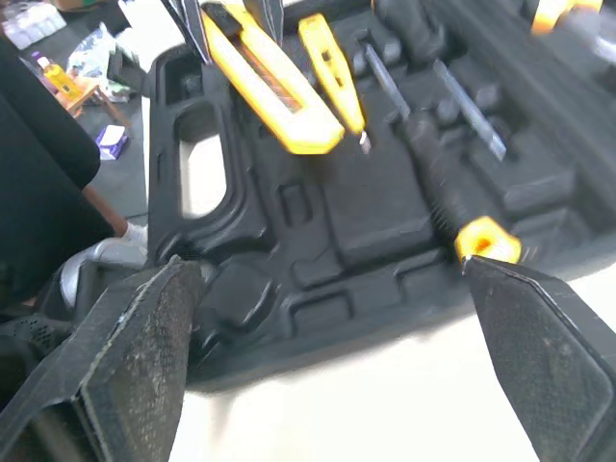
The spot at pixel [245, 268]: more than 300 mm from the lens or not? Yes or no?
no
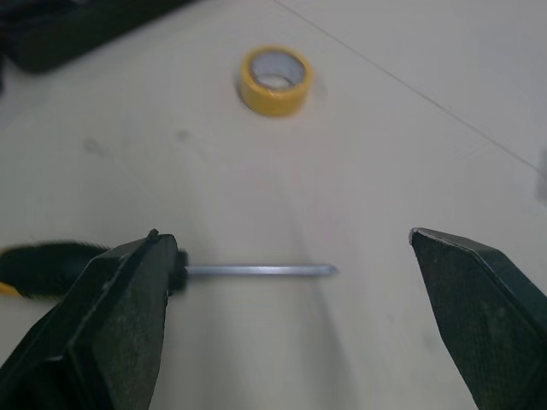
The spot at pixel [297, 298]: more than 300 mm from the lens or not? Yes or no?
no
